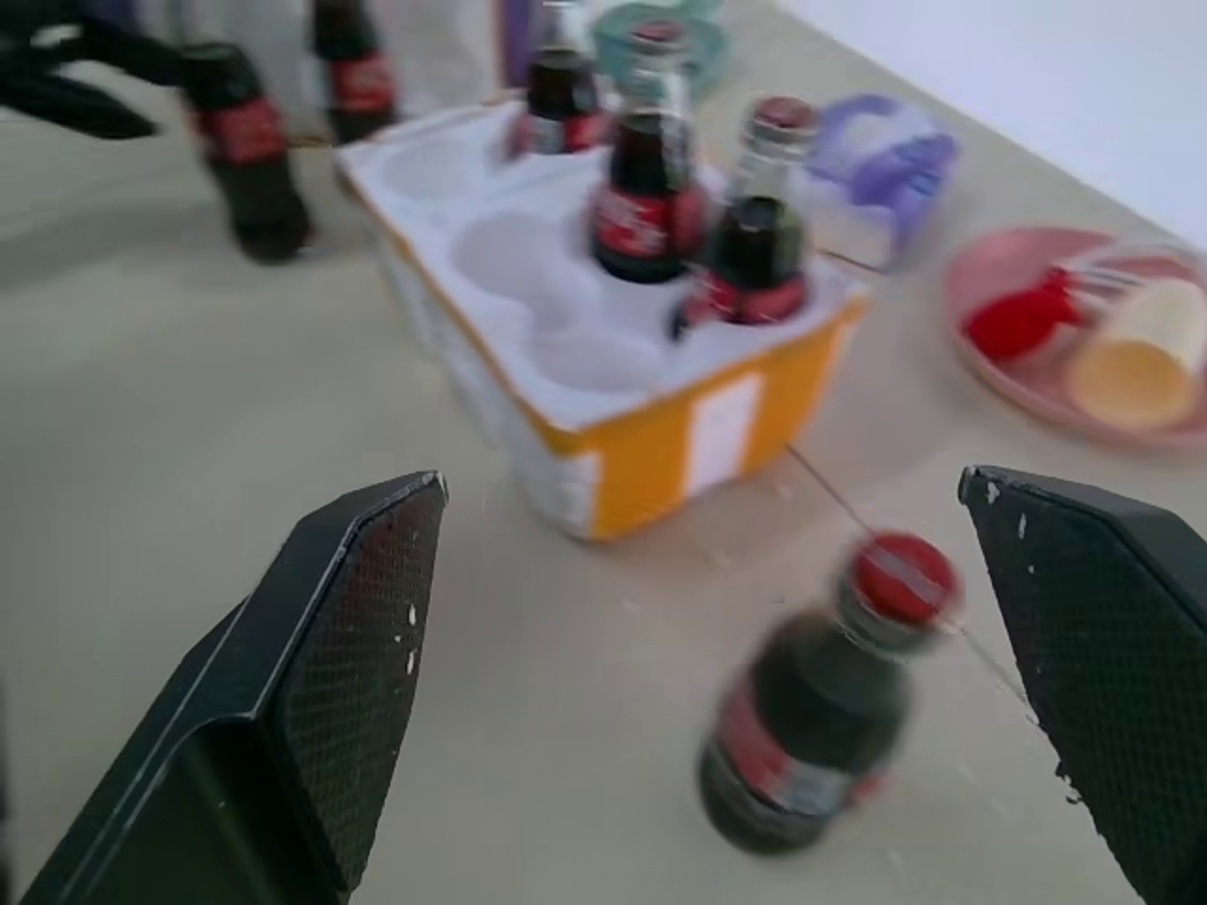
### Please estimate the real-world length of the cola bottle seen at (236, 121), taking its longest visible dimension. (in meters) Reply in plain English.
At full length, the cola bottle seen at (236, 121) measures close to 0.137 m.

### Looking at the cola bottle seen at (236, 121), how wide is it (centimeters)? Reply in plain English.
The true width of the cola bottle seen at (236, 121) is 5.0 cm.

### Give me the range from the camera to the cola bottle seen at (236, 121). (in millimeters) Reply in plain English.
The distance from the camera to the cola bottle seen at (236, 121) is 439 mm.

